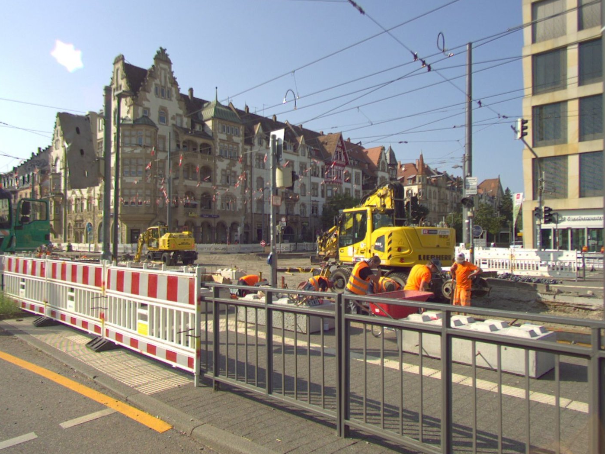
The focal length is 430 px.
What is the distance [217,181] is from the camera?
192 ft

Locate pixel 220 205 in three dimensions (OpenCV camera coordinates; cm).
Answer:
(-1134, -286, 5872)

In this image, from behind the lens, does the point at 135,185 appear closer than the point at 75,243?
Yes

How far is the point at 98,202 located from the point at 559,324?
5796cm

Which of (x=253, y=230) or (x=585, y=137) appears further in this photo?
(x=253, y=230)

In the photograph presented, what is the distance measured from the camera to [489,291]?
42.8ft

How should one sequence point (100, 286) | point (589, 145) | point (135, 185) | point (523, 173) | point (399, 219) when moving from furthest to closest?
point (135, 185)
point (523, 173)
point (589, 145)
point (399, 219)
point (100, 286)

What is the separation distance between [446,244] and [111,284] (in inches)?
413

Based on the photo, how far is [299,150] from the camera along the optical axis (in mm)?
74865

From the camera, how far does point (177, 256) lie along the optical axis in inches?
1284

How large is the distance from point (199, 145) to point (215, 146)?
2.75m

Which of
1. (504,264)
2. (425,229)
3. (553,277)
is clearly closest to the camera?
(425,229)

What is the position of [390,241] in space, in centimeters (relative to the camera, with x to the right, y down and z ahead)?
(259, 42, 1311)

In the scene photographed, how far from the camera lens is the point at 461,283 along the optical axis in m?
10.4

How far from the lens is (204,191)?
56687mm

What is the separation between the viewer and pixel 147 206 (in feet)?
169

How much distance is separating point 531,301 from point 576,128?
22.9 metres

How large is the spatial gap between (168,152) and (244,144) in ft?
60.2

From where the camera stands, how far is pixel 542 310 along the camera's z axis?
42.8ft

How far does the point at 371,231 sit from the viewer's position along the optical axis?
46.1 ft

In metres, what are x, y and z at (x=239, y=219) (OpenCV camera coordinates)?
(-9.14, -1.10, 61.18)

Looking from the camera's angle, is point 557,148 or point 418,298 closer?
point 418,298

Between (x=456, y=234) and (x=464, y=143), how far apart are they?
1545 cm
